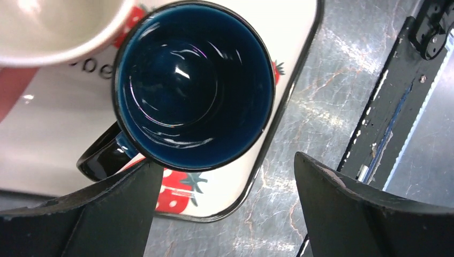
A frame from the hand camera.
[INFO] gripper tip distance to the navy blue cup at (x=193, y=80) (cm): 5.9
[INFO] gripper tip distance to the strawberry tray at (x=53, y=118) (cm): 13.1
